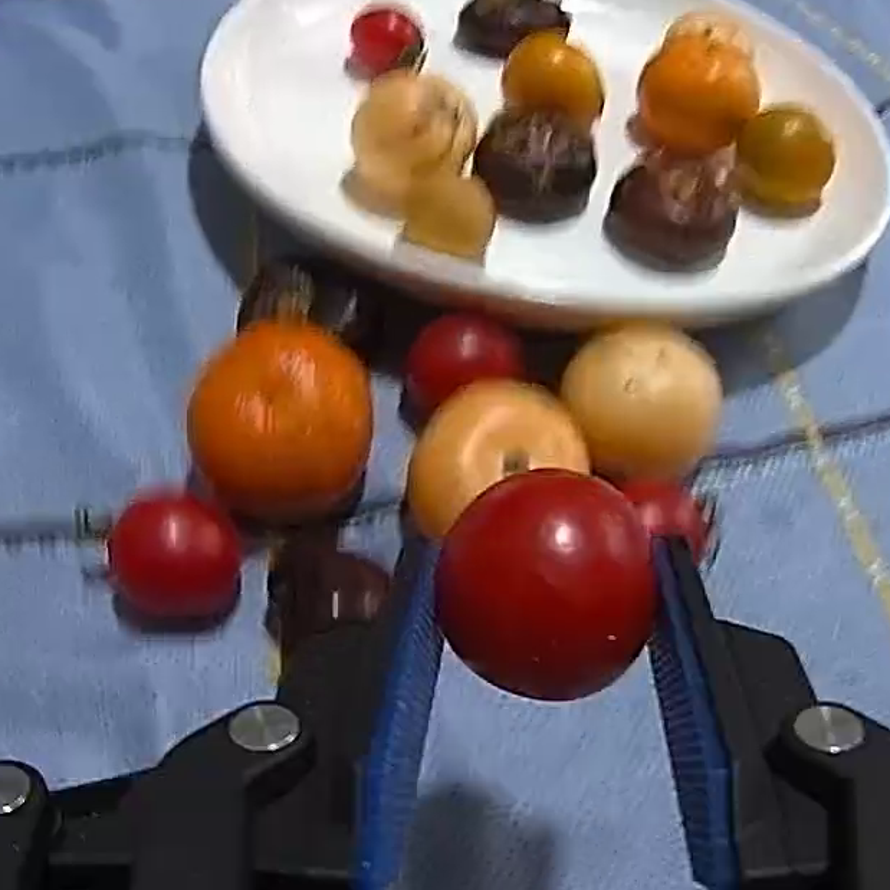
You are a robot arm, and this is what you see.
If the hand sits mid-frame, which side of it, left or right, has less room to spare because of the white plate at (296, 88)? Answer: left
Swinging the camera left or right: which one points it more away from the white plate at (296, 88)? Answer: right
